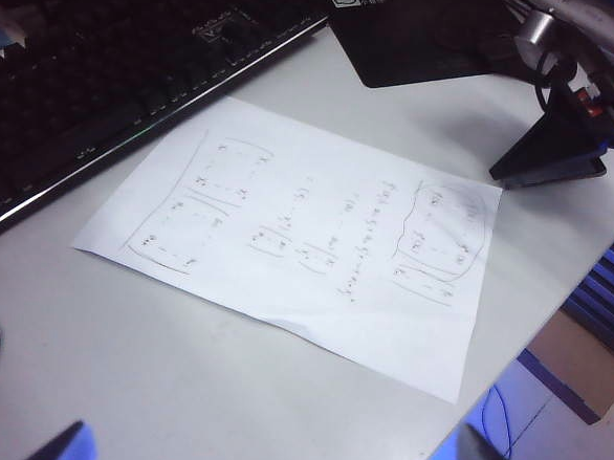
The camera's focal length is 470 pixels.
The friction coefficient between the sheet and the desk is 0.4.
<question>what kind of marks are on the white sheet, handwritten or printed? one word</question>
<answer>Handwritten</answer>
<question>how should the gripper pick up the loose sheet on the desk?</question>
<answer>Slide it to the desk edge and pinch the overhanging part gently so it doesn't crease.</answer>
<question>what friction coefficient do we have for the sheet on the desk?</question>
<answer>0.4</answer>
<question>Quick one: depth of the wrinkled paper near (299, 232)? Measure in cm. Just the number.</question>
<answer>38.2</answer>
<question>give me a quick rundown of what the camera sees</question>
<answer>A pale desk seen at a tilt, with a sheet of white paper lying near the middle. A black keyboard is at the upper left, a dark flat pad is at the top, and a black and silver device is at the upper right. Past the desk edge at the lower right there's a cardboard-brown area and some blue light.</answer>
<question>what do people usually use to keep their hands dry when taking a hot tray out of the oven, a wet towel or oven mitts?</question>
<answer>Oven mitts</answer>
